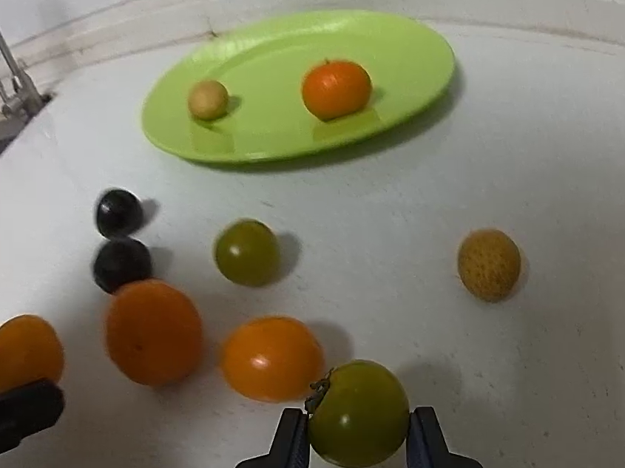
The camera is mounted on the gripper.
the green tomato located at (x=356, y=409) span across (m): 0.024
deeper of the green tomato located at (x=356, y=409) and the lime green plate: lime green plate
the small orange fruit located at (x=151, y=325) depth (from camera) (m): 0.150
